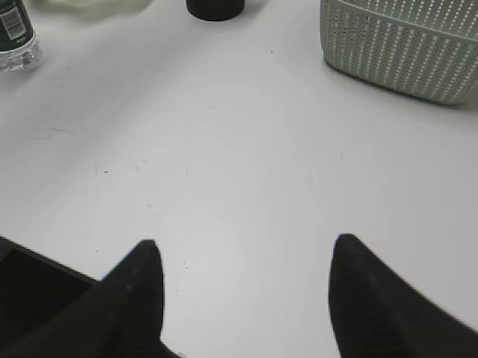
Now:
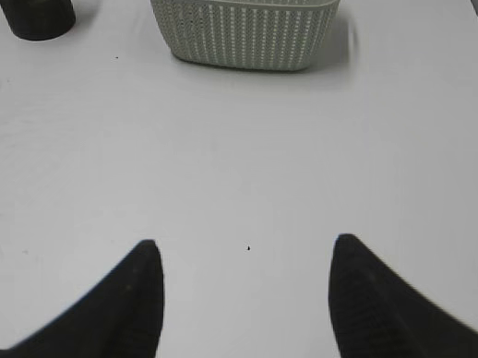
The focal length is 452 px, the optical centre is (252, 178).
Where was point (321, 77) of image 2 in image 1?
[473, 117]
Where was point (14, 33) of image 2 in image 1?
[188, 9]
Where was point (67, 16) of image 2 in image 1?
[238, 3]
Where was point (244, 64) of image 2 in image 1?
[394, 85]
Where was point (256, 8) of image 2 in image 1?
[425, 33]
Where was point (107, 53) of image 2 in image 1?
[263, 46]
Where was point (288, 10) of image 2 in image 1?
[460, 41]
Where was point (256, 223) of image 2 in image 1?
hidden
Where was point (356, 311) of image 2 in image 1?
on the gripper
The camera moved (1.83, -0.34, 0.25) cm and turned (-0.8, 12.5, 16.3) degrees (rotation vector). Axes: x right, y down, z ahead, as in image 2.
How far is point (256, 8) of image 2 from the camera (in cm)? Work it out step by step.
Same point in image 1: (425, 33)
Lens distortion: small
With the camera's turn undone = (425, 33) rotated by (0.8, -12.5, -16.3) degrees = (275, 6)
Shift in x = 275 − 256 = 19 px
Pixels from centre = 275 − 252 = 23 px
Depth = (focal length × move right − pixels from centre × move ahead) ÷ shift = (452 × 1.83 − 23 × 0.25) ÷ 19 = (827.16 − 5.75) ÷ 19 = 821.41 ÷ 19 = 43.2 cm
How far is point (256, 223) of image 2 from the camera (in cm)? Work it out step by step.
Same point in image 1: hidden, so can't triangulate
Depth ≈ 38.6 cm
